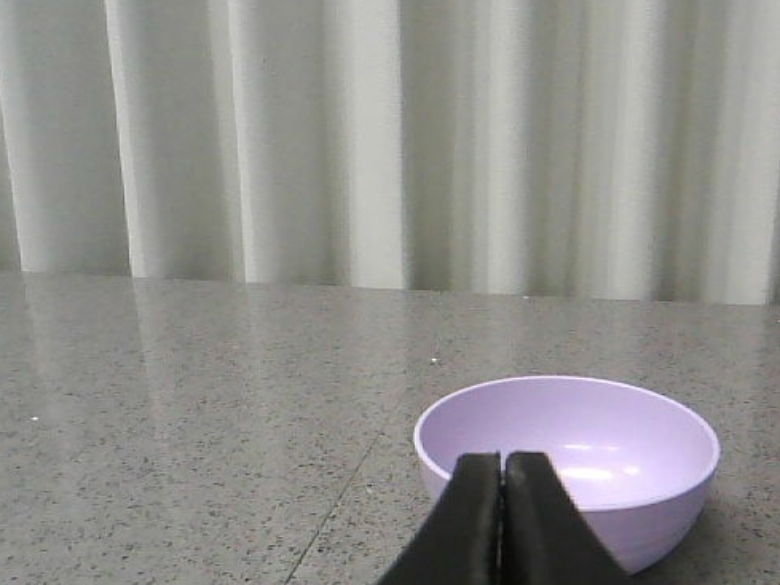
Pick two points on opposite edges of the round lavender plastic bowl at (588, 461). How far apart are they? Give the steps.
Actual size ≈ 13.2 cm
Endpoints: (434, 403), (702, 505)
Size in the image = √((702 − 434)² + (505 − 403)²) = 287 px
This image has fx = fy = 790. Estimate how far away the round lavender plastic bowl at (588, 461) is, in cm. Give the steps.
Distance = focal length × actual size ÷ size in the image = 790 × 13.2 ÷ 287 = 36.3 cm
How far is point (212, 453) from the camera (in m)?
0.45
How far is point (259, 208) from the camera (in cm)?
80.1
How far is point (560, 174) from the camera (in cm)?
77.6
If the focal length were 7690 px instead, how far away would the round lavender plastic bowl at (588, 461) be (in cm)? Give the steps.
Distance = focal length × actual size ÷ size in the image = 7690 × 13.2 ÷ 287 = 353.7 cm
